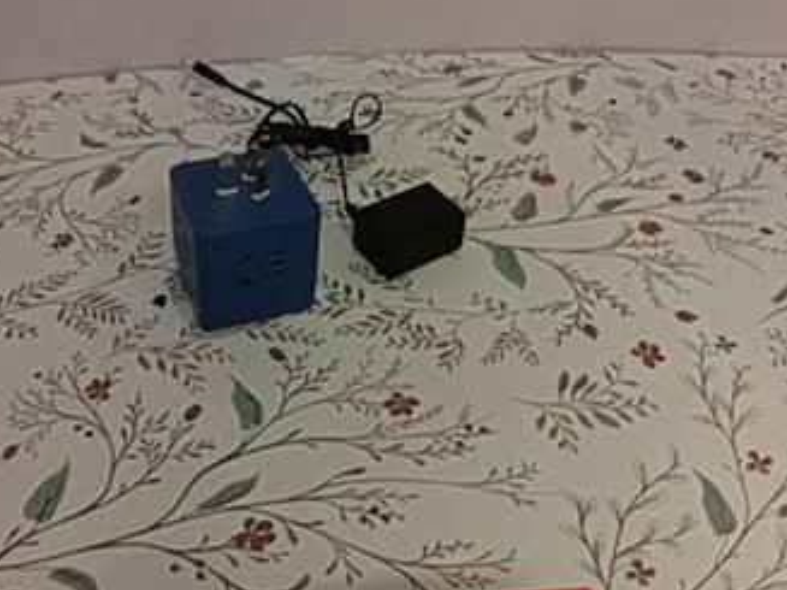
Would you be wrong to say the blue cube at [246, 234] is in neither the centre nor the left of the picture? Yes
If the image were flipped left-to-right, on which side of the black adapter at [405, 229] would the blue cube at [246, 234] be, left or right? Right
